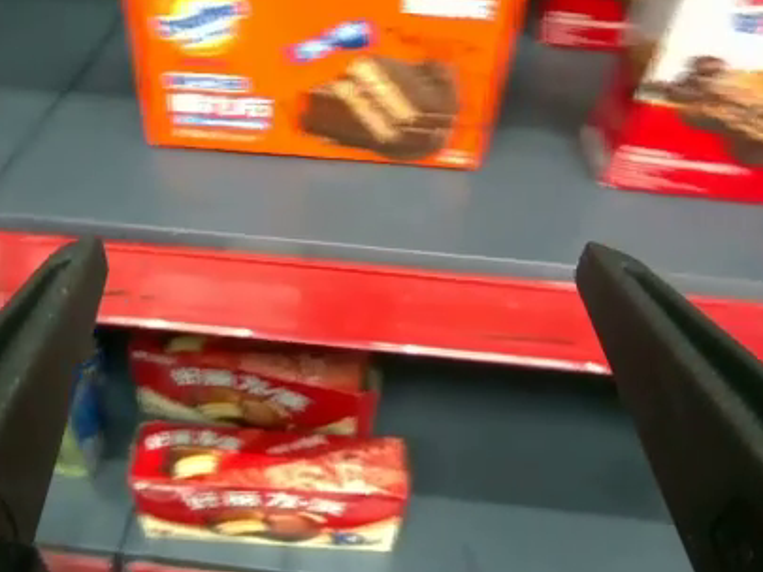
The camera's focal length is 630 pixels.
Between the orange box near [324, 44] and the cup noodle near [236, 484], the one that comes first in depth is the orange box.
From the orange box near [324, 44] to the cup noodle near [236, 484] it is 15.2 inches.
